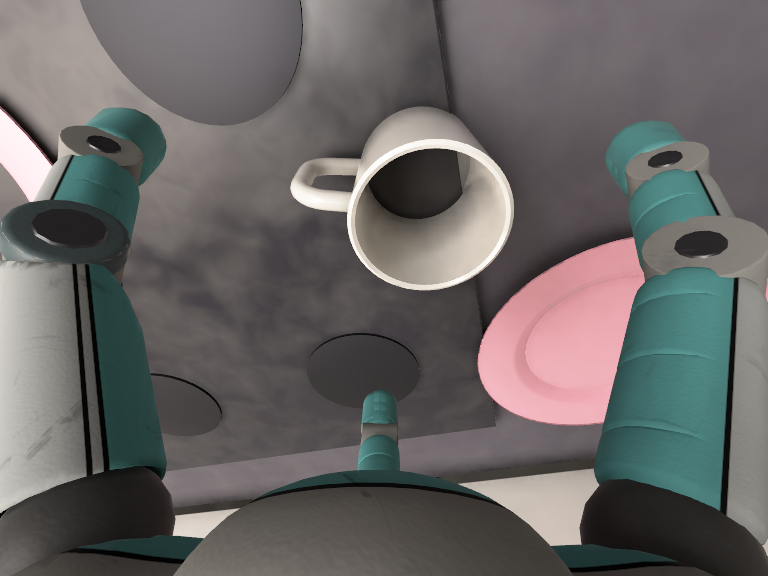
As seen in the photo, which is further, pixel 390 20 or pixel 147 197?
pixel 147 197

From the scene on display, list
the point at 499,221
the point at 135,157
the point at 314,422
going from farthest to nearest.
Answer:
the point at 314,422 > the point at 499,221 > the point at 135,157

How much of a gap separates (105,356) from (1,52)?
0.276 meters

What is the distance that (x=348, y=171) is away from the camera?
0.784 ft

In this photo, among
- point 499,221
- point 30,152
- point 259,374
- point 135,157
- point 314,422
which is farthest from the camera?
point 314,422

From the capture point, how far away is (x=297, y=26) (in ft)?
0.659

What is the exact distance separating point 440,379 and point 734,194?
0.292 m

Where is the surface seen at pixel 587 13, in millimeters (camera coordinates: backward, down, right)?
(-209, -160, 119)

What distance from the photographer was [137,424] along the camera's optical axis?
0.061m

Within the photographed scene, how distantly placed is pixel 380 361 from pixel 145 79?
0.943 ft

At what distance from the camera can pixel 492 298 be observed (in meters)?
0.338

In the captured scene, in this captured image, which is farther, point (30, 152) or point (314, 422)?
point (314, 422)

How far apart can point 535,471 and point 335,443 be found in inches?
14.95

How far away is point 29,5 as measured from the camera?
7.83 inches

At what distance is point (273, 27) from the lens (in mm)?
200

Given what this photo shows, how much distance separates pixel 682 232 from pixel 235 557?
104mm

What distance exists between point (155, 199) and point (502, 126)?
25.7cm

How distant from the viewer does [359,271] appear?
1.001ft

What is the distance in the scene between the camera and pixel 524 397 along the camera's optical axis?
1.325 ft

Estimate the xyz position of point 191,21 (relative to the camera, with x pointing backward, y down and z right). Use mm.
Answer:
(-198, -147, -106)

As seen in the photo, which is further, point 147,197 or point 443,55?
point 147,197

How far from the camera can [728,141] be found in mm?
251

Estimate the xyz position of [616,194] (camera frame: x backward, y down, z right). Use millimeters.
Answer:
(-275, -72, 178)
